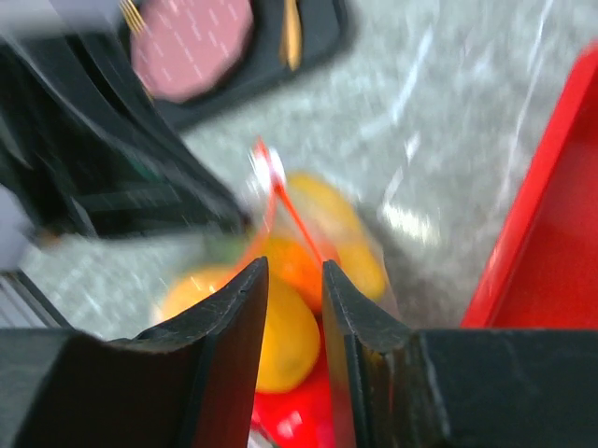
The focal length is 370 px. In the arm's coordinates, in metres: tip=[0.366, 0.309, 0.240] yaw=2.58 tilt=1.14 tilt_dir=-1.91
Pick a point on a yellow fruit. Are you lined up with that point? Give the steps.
Yellow fruit: at (360, 265)
Spot straight below the gripper: (378, 282)
Error right in the picture: about -0.010 m
Error up in the picture: about 0.012 m
Picture right, in the arm's axes = (cos(yaw), sin(yaw)) = (cos(2.58), sin(2.58)) = (-0.846, 0.533)
Picture up, in the arm's axes = (-sin(yaw), cos(yaw)) = (-0.533, -0.846)
Move = error right * picture right + error up * picture up = -0.010 * (-0.846, 0.533) + 0.012 * (-0.533, -0.846) = (0.002, -0.015) m
Goal = tip + move = (0.366, 0.309) + (0.002, -0.015) = (0.368, 0.294) m
Length of the move = sqrt(0.002^2 + (-0.015)^2) = 0.015 m
Lined up (within 0.02 m)? 0.015 < 0.02, so yes
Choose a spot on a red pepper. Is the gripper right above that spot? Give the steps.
Red pepper: at (295, 419)
Spot straight below the gripper: (378, 282)
Error right in the picture: about -0.026 m
Error up in the picture: about -0.074 m
Picture right, in the arm's axes = (cos(yaw), sin(yaw)) = (cos(2.58), sin(2.58)) = (-0.846, 0.533)
Picture up, in the arm's axes = (-sin(yaw), cos(yaw)) = (-0.533, -0.846)
Move = error right * picture right + error up * picture up = -0.026 * (-0.846, 0.533) + (-0.074) * (-0.533, -0.846) = (0.061, 0.049) m
Goal = tip + move = (0.366, 0.309) + (0.061, 0.049) = (0.427, 0.358) m
Length of the move = sqrt(0.061^2 + 0.049^2) = 0.078 m
Lined up (within 0.02 m)? 0.078 >= 0.02, so no
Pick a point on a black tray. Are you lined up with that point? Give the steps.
Black tray: at (260, 70)
Spot straight below the gripper: (378, 282)
Error right in the picture: about -0.160 m
Error up in the picture: about 0.266 m
Picture right, in the arm's axes = (cos(yaw), sin(yaw)) = (cos(2.58), sin(2.58)) = (-0.846, 0.533)
Picture up, in the arm's axes = (-sin(yaw), cos(yaw)) = (-0.533, -0.846)
Move = error right * picture right + error up * picture up = -0.160 * (-0.846, 0.533) + 0.266 * (-0.533, -0.846) = (-0.006, -0.310) m
Goal = tip + move = (0.366, 0.309) + (-0.006, -0.310) = (0.360, -0.001) m
Length of the move = sqrt((-0.006)^2 + (-0.310)^2) = 0.310 m
Lined up (within 0.02 m)? 0.310 >= 0.02, so no
